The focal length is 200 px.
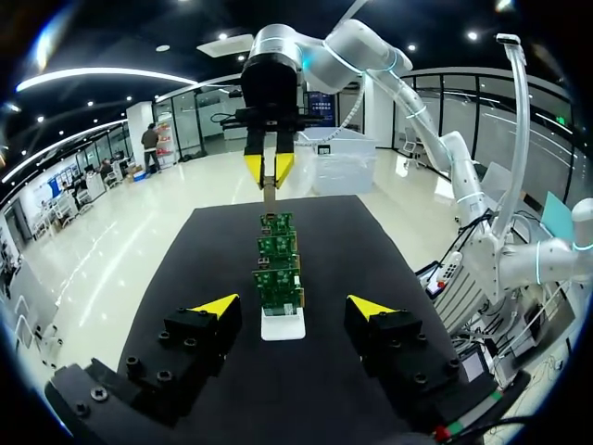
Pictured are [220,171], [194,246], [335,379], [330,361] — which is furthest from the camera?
[220,171]

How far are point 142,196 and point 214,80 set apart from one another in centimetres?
376.1

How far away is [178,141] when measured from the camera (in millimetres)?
4690

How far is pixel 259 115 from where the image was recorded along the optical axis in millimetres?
225

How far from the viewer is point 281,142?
227 millimetres

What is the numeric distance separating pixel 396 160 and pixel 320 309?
513.8cm

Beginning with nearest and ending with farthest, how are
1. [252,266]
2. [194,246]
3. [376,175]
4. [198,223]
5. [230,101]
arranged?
1. [252,266]
2. [194,246]
3. [198,223]
4. [376,175]
5. [230,101]

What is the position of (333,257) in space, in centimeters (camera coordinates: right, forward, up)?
(8.9, 49.3, -8.1)

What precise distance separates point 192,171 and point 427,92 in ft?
19.486

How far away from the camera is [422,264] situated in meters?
1.478

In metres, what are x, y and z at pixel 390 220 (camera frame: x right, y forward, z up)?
(1.078, 2.113, 0.065)

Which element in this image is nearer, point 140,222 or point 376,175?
point 140,222

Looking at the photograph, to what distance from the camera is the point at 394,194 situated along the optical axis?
2710 mm

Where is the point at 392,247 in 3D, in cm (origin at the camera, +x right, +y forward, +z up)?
(26.7, 51.0, -6.1)

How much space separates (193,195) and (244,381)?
3230mm

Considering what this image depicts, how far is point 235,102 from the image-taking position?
4.517 meters

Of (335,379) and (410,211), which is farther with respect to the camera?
(410,211)

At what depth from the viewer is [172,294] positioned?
1.252ft

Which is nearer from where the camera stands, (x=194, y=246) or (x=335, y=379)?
(x=335, y=379)

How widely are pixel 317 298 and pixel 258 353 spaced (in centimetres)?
16.7

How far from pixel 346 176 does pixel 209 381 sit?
2.568 metres

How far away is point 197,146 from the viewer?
4.878 metres

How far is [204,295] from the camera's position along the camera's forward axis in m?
0.390
